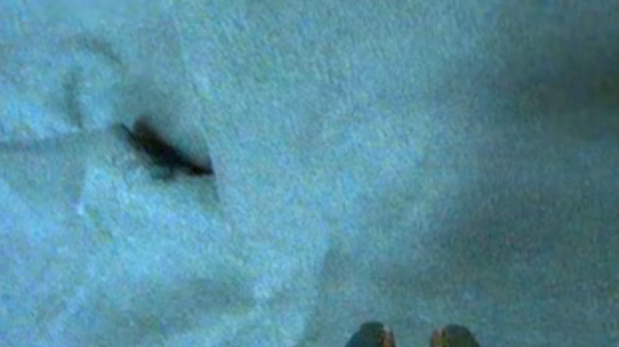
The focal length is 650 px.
Q: At which pixel can you see the cloth, and how far away, in meters? Answer n/a if you can't see it.
A: [536, 64], 0.141 m
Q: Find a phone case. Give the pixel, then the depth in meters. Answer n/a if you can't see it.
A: n/a
